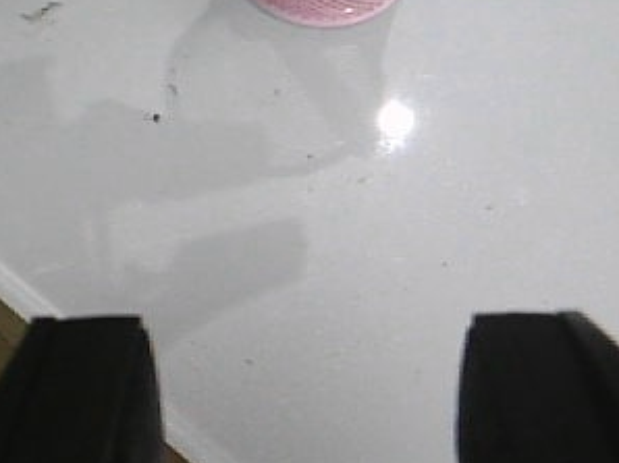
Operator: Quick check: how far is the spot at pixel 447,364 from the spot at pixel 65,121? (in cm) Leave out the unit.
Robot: 17.9
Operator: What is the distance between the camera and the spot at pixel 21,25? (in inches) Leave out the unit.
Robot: 17.0
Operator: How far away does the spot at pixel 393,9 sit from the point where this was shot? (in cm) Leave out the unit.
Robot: 45.0
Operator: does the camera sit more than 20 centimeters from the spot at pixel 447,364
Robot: yes
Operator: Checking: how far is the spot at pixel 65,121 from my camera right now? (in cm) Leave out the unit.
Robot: 41.2
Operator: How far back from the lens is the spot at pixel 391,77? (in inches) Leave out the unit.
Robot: 17.1
